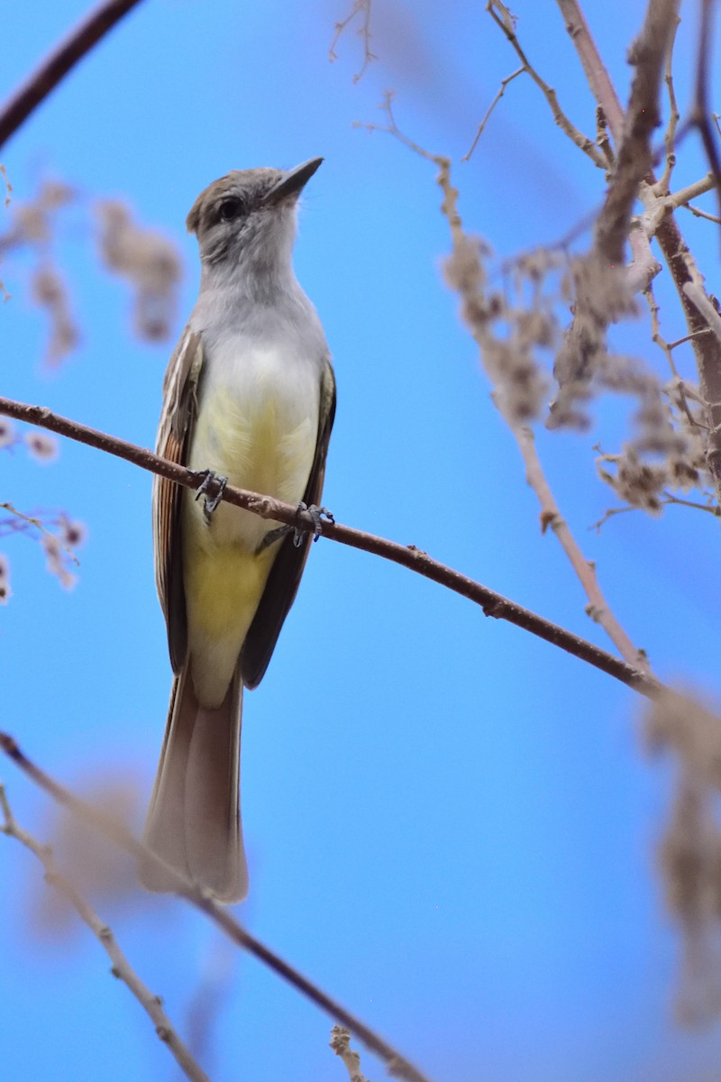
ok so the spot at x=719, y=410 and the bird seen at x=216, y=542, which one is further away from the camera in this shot bird seen at x=216, y=542
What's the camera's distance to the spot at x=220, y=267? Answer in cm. 44.8
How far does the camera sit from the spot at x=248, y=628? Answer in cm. 44.0
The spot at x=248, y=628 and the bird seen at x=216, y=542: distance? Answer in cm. 2.6
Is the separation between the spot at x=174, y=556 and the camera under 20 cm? no
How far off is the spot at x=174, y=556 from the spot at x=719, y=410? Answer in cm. 18.9
